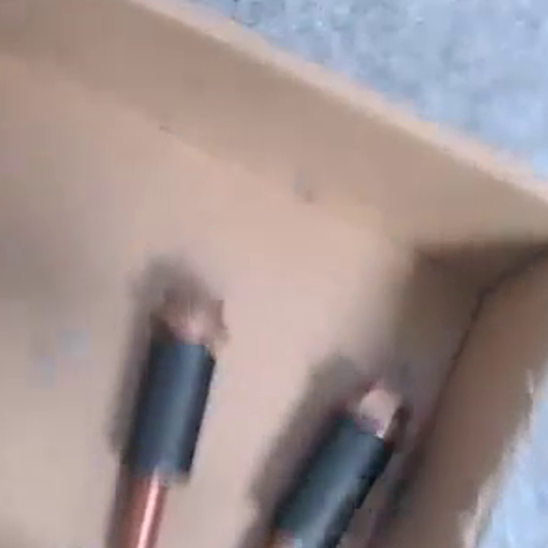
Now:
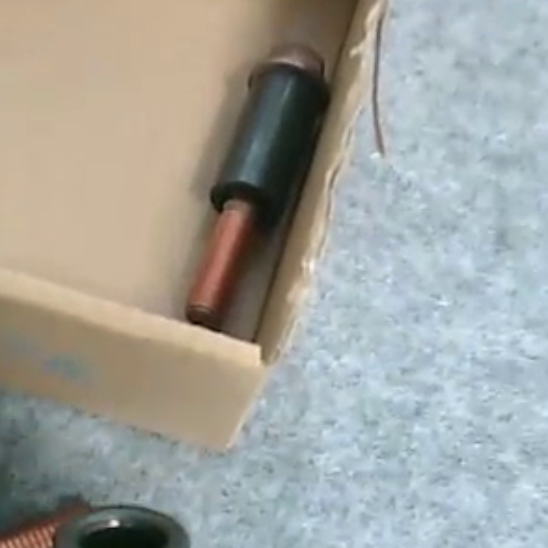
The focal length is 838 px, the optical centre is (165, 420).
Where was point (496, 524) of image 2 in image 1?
out of view
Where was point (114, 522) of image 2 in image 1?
out of view
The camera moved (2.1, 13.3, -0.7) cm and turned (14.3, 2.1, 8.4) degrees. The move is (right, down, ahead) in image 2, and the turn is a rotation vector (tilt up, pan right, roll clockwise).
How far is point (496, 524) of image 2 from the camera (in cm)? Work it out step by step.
Same point in image 1: out of view, so can't triangulate
Estimated depth ≈ 19.0 cm
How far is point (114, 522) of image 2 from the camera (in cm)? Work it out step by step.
Same point in image 1: out of view, so can't triangulate
Estimated depth ≈ 12.0 cm
